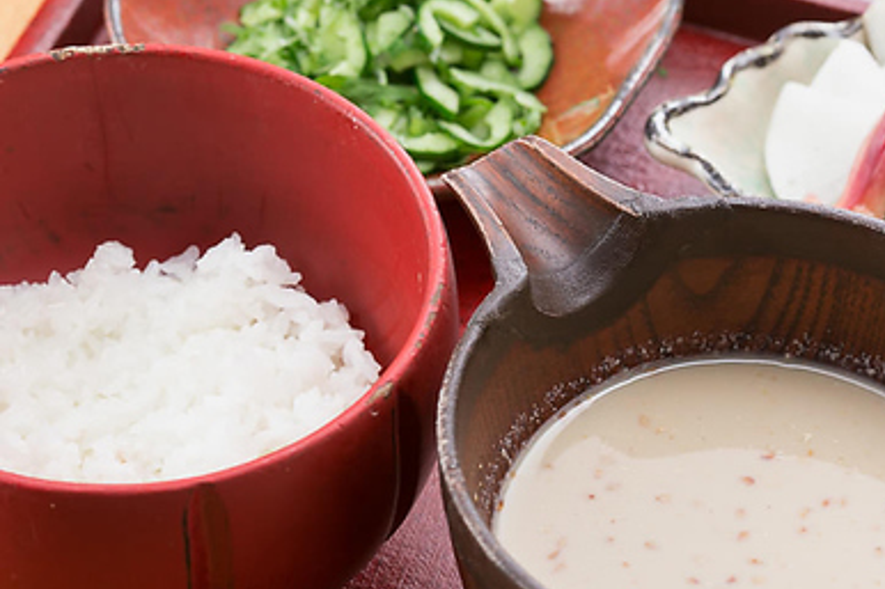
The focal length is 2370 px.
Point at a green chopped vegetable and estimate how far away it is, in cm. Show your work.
Position in the image: (411, 44)
Opposite edges: (246, 3), (542, 83)
Size in the image = sqrt((542 - 246)^2 + (83 - 3)^2) = 307 px
True size: about 8.1 cm
Distance from the camera = focal length * true size / size in the image = 2370 * 8.1 / 307 = 62.5 cm
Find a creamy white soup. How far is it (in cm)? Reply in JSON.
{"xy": [755, 509], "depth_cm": 45.8}
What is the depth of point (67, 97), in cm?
51.0
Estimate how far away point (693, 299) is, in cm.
48.5
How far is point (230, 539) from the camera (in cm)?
44.4
